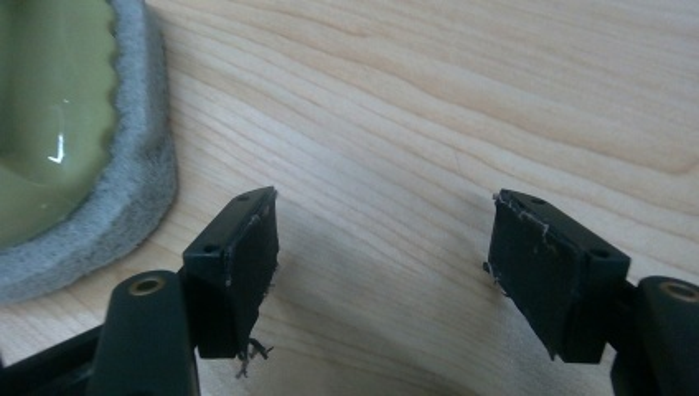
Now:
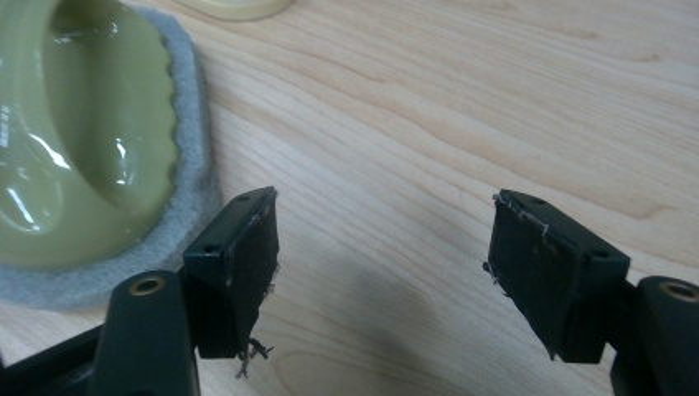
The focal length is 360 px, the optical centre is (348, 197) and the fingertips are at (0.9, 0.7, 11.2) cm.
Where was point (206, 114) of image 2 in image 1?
[162, 80]
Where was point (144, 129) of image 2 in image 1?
[73, 90]
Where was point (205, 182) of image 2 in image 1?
[152, 151]
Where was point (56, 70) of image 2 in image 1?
out of view
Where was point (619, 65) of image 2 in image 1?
[642, 2]
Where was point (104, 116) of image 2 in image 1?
[25, 74]
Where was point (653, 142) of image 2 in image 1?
[689, 86]
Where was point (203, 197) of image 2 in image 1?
[148, 167]
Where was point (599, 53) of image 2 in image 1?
out of view
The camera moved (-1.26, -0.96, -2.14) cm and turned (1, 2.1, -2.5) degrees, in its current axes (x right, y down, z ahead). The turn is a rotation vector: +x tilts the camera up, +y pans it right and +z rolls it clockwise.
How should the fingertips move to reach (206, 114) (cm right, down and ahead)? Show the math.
Match in image 1: (162, 80)
Lens distortion: small
Without the rotation = (162, 80) rotated by (-1, -2.1, 2.5) degrees = (151, 76)
Disparity in x = 151 - 206 = -55 px
Pixels from centre = 151 - 348 = -197 px
Depth = (focal length × move right - pixels from centre × move ahead) / disparity = (360 × (-1.26) - (-197) × (-2.14)) / (-55) = (-453.6 - 421.58) / (-55) = -875.18 / (-55) = 15.9 cm
Right of the camera = (x - centre x) × depth / focal length = (206 - 348) × 15.9 / 360 = -6.3 cm
Down from the camera = (y - centre y) × depth / focal length = (114 - 197) × 15.9 / 360 = -3.7 cm
From the fingertips = (right, down, depth) - fingertips = (-6.3, -3.7, 15.9) - (0.9, 0.7, 11.2) = (-7.2, -4.4, 4.7) cm
Between the fingers? no
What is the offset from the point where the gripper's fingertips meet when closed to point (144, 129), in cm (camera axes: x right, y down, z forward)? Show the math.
Match in image 1: (73, 90)
Lens distortion: small
Without the rotation = (73, 90) rotated by (-1, -2.1, 2.5) degrees = (58, 81)
Disparity in x = 58 - 144 = -86 px
Pixels from centre = 58 - 348 = -290 px
Depth = (focal length × move right - pixels from centre × move ahead) / disparity = (360 × (-1.26) - (-290) × (-2.14)) / (-86) = (-453.6 - 620.6) / (-86) = -1074.2 / (-86) = 12.5 cm
Right of the camera = (x - centre x) × depth / focal length = (144 - 348) × 12.5 / 360 = -7.1 cm
Down from the camera = (y - centre y) × depth / focal length = (129 - 197) × 12.5 / 360 = -2.4 cm
From the fingertips = (right, down, depth) - fingertips = (-7.1, -2.4, 12.5) - (0.9, 0.7, 11.2) = (-8.0, -3.1, 1.3) cm
Between the fingers? no
